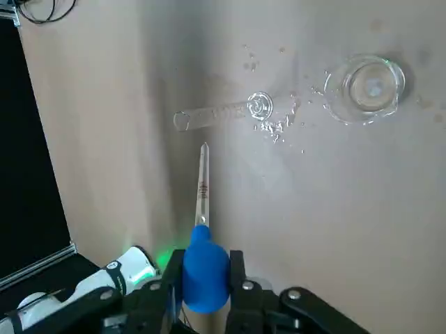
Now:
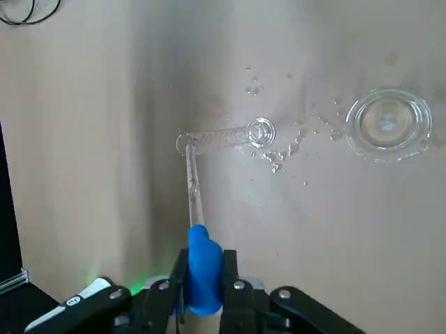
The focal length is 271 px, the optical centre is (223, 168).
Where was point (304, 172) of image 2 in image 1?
[301, 140]
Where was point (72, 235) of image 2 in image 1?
[107, 211]
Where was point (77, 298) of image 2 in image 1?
[115, 264]
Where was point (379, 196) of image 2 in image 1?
[370, 158]
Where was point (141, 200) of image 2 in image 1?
[162, 175]
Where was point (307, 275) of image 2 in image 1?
[309, 235]
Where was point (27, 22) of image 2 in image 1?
[50, 20]
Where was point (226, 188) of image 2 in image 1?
[233, 159]
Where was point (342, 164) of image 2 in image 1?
[335, 130]
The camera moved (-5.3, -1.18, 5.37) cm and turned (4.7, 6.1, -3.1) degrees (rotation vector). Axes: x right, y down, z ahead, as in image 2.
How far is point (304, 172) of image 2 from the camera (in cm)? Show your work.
Match in image 1: (301, 140)
Lens distortion: small
Corrected for the turn = (301, 140) rotated by (-4.7, -6.1, 3.1) degrees = (271, 166)
Disparity in x = 271 - 304 = -33 px
Pixels from centre = 271 - 223 = 48 px
Depth = (focal length * move right - pixels from centre * move ahead) / disparity = (271 * (-5.3) - 48 * 5.37) / (-33) = (-1436.3 - 257.76) / (-33) = -1694.06 / (-33) = 51.3 cm
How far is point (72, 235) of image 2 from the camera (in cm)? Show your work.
Match in image 1: (107, 211)
Lens distortion: small
Corrected for the turn = (107, 211) rotated by (-4.7, -6.1, 3.1) degrees = (66, 230)
Disparity in x = 66 - 72 = -6 px, too small to triangulate
Depth: about 100.6 cm
